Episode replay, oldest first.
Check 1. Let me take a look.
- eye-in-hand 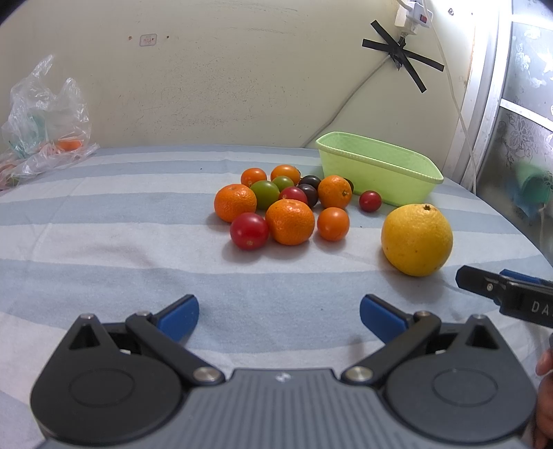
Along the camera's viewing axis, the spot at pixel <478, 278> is 14.7cm out.
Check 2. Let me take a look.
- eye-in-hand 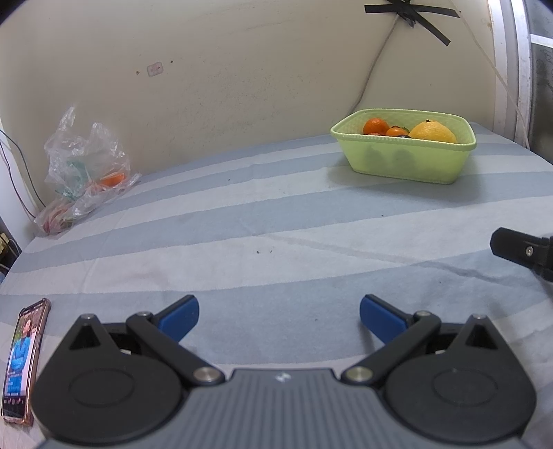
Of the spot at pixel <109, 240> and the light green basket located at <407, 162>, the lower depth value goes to the light green basket located at <407, 162>.
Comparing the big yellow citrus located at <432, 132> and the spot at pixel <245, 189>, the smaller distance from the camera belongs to the big yellow citrus located at <432, 132>.
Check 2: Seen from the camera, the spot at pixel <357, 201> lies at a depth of 25.3cm.
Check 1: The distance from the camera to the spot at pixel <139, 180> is 28.7cm.
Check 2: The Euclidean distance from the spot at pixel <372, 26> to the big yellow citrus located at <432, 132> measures 30.2cm.
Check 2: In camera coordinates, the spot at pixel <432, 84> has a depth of 40.4cm.
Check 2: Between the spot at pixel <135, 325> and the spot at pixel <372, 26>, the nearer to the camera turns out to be the spot at pixel <135, 325>.
